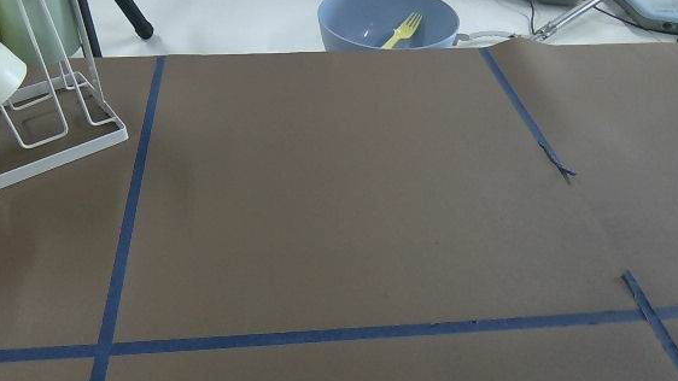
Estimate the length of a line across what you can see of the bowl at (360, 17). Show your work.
Physical size ≈ 19.3 cm
Edges: (319, 19), (456, 16)
Apparent size = √((456 − 319)² + (19 − 16)²) = 137 px
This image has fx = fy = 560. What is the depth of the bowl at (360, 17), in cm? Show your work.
Depth = focal length × physical size ÷ apparent size = 560 × 19.3 ÷ 137 = 78.9 cm
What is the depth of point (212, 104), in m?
0.604
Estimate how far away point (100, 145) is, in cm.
54.3
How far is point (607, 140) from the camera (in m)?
0.575
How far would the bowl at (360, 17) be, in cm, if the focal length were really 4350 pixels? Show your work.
Depth = focal length × physical size ÷ apparent size = 4350 × 19.3 ÷ 137 = 612.8 cm
